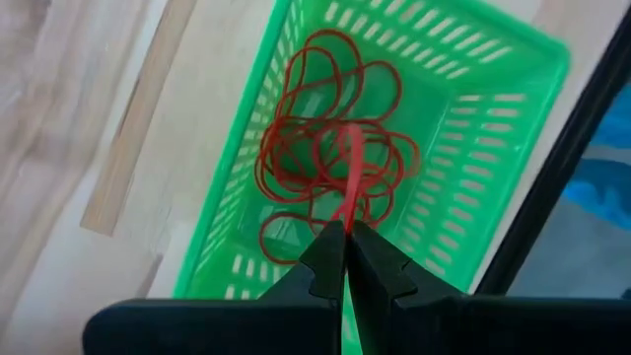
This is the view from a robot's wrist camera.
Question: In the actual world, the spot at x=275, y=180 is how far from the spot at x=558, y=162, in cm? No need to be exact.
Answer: around 17 centimetres

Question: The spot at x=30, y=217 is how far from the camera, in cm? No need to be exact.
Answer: around 16 centimetres

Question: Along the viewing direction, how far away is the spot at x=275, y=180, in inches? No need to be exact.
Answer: around 7 inches

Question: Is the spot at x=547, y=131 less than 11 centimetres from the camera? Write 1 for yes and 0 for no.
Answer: 0

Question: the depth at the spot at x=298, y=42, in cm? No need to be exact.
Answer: around 15 centimetres

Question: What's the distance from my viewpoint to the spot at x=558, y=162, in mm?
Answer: around 194 millimetres

